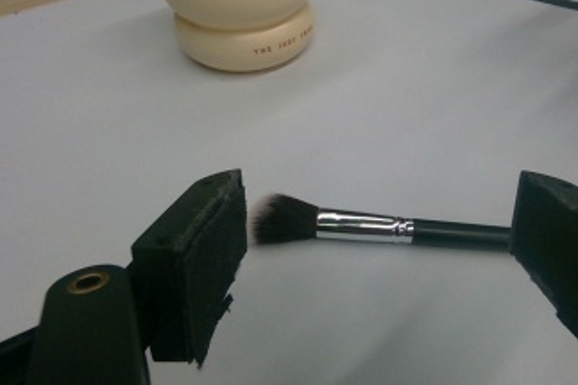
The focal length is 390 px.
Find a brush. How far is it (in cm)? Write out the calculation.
Pixel: (289, 221)
Opposite edges: (255, 218), (494, 225)
Apparent size = sqrt((494 - 255)**2 + (225 - 218)**2) = 239 px
True size ~ 11.9 cm
Distance from the camera = focal length * true size / apparent size = 390 * 11.9 / 239 = 19.4 cm
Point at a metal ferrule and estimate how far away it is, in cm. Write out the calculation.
Pixel: (340, 224)
Opposite edges: (317, 222), (413, 230)
Apparent size = sqrt((413 - 317)**2 + (230 - 222)**2) = 96 px
True size ~ 4.7 cm
Distance from the camera = focal length * true size / apparent size = 390 * 4.7 / 96 = 19.1 cm
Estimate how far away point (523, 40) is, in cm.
32.4
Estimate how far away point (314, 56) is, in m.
0.296
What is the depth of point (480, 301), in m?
0.175
